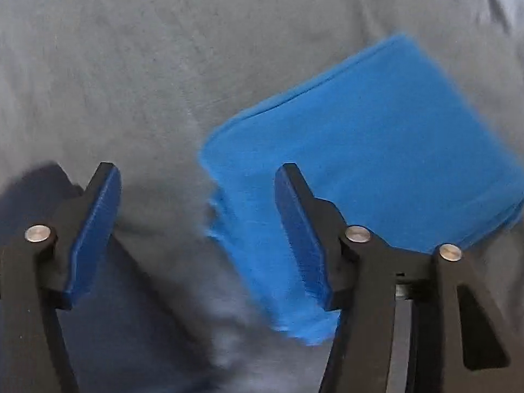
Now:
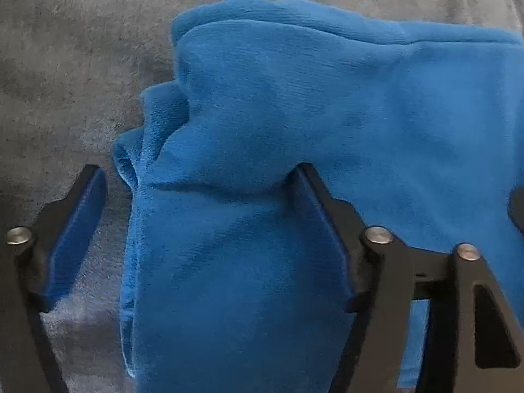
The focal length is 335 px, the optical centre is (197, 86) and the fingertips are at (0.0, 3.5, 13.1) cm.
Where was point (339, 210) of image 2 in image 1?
[319, 209]
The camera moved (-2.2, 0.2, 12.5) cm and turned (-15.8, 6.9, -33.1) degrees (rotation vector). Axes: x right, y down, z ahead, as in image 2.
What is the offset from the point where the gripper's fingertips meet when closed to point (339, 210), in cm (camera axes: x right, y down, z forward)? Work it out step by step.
Match in image 1: (319, 209)
Lens distortion: too large to triangulate
Depth by eye ≈ 8.1 cm
Right of the camera ≈ 3.9 cm
Down from the camera ≈ 3.4 cm
From the fingertips = (right, down, depth) - fingertips = (3.9, 3.4, 8.1) - (0.0, 3.5, 13.1) = (3.9, -0.1, -5.0) cm
Between the fingers? maybe
